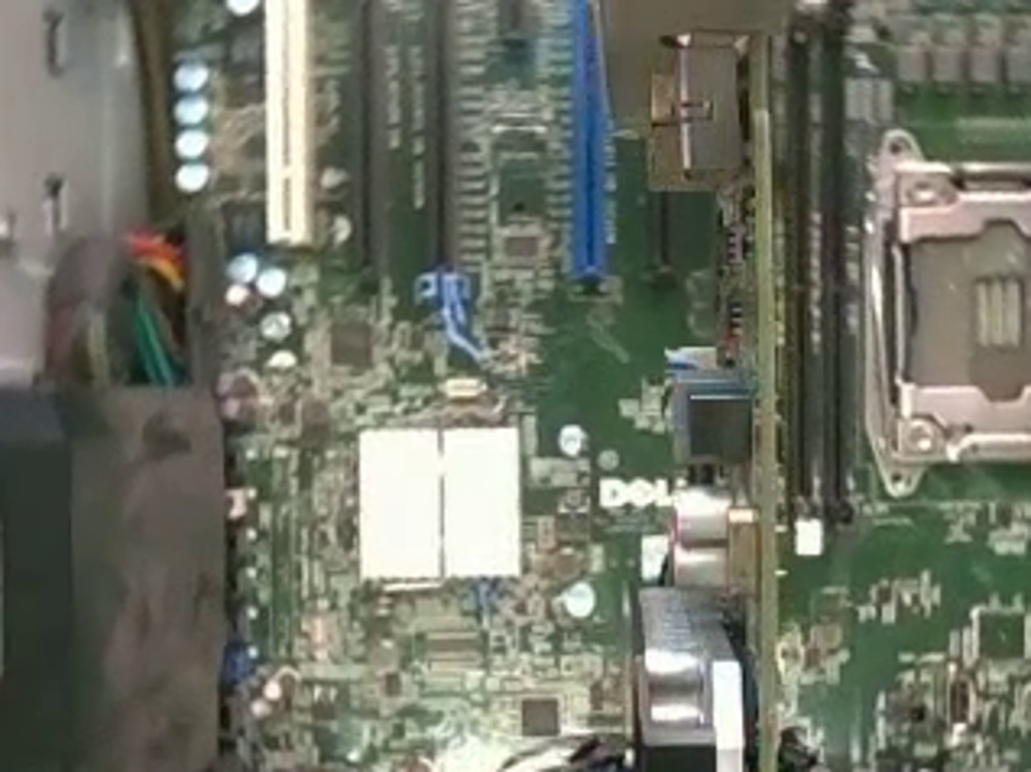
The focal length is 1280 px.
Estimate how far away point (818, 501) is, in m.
0.361
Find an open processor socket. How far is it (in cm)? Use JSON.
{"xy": [1003, 303], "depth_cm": 36.1}
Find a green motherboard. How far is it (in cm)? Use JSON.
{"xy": [462, 501], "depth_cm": 35.3}
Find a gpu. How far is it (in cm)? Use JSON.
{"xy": [701, 741], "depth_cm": 13.2}
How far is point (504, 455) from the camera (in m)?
0.354
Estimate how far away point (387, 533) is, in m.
0.352
